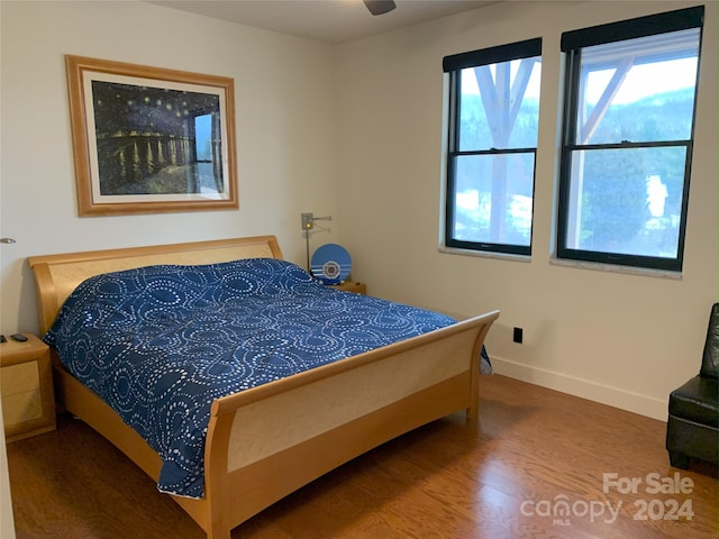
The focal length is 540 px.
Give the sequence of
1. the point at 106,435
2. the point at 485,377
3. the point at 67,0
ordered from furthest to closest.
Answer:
the point at 485,377, the point at 67,0, the point at 106,435

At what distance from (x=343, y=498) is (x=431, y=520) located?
1.33ft

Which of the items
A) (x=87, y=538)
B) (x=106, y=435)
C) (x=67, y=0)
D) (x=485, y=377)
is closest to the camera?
(x=87, y=538)

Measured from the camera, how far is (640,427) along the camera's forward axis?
10.00ft

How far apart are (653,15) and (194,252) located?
318 cm

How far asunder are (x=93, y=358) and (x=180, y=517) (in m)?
0.93

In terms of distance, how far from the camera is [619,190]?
128 inches

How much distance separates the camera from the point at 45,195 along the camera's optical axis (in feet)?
10.6

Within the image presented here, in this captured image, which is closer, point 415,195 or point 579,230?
point 579,230

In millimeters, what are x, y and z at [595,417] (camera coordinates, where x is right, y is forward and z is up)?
(1392, 3182, -870)

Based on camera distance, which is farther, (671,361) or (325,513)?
(671,361)

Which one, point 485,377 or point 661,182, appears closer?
point 661,182

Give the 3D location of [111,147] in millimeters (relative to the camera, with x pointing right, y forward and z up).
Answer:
(-1589, 3467, 782)

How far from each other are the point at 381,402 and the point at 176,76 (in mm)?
2622

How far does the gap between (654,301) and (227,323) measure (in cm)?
242

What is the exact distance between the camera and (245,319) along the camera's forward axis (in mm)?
3012

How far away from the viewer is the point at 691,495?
2400 millimetres

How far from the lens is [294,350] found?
2.47 metres

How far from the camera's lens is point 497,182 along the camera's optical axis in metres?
3.85

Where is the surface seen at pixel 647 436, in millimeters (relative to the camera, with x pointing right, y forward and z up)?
(1566, 2938, -907)

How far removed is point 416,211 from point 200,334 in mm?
2098

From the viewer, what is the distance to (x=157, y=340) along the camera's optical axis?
261cm

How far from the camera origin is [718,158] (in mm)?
2793
